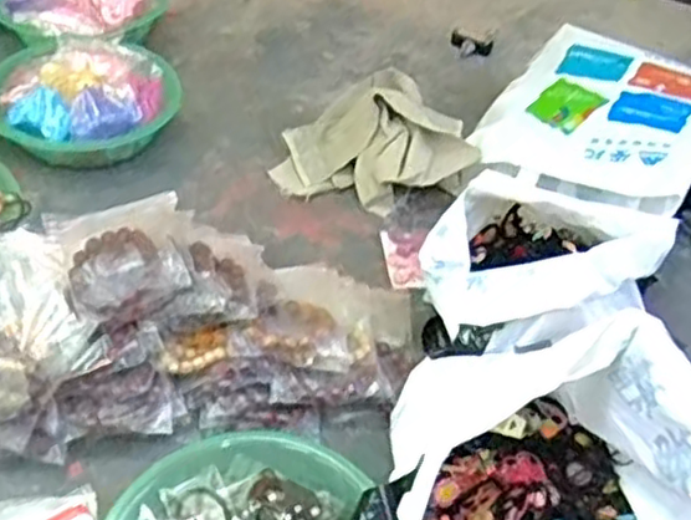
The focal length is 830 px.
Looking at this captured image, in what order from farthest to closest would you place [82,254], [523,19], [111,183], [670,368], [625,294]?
1. [523,19]
2. [111,183]
3. [625,294]
4. [82,254]
5. [670,368]

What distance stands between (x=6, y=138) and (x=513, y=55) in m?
0.803

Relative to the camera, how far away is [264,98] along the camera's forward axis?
1204 millimetres

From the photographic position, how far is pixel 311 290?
875 millimetres

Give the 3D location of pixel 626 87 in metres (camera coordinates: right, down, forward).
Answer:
(0.373, -0.228, 1.088)

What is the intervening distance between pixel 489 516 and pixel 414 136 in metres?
0.493

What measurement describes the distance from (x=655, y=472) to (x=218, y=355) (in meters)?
0.397

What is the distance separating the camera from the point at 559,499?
2.412 feet

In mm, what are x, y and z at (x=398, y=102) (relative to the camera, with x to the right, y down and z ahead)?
(68, -203, 1059)

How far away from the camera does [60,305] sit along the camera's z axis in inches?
29.26

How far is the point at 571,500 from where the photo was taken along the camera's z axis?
0.739 meters

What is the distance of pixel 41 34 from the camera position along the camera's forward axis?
3.663ft

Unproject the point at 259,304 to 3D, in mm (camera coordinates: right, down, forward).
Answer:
(-81, 41, 773)

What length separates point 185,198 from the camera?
1.042 m

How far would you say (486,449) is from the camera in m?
0.767

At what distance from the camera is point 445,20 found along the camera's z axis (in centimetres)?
143.3

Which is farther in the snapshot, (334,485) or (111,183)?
(111,183)

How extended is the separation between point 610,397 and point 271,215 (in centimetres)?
48.1

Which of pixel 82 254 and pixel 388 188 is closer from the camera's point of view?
pixel 82 254

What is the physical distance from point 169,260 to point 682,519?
484 millimetres

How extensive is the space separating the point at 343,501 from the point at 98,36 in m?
0.748

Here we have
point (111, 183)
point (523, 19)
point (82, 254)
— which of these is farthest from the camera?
point (523, 19)

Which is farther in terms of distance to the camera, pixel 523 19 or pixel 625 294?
pixel 523 19
